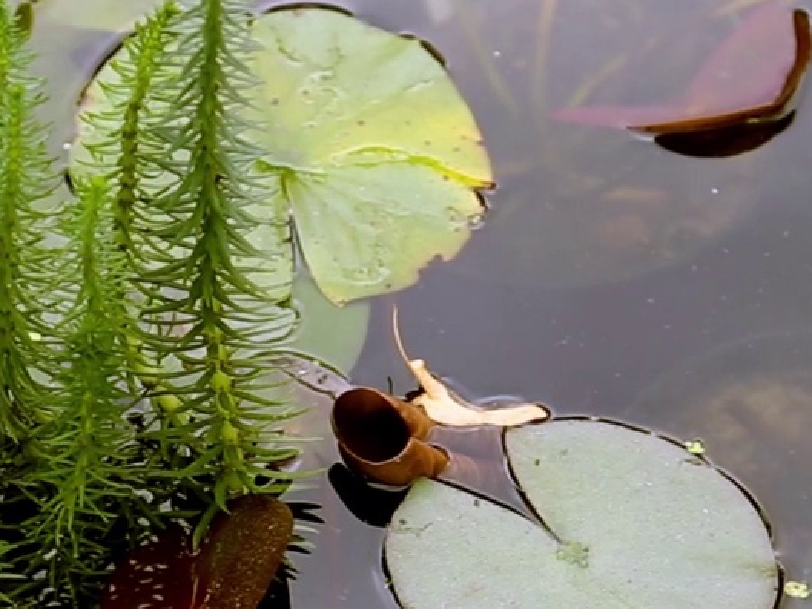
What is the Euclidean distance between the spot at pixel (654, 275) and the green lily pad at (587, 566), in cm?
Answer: 13.0 centimetres
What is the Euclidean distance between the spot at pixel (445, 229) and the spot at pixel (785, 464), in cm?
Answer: 14.1 centimetres
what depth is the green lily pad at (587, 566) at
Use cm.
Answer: The camera is 68.2 centimetres from the green lily pad at (587, 566).
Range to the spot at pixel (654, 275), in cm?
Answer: About 76.1 centimetres from the camera.
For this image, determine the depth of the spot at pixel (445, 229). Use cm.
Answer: I'd say 75.8 centimetres.
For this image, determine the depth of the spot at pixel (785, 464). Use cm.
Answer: I'd estimate 72.1 centimetres.
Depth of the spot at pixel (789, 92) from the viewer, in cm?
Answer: About 80.1 centimetres from the camera.
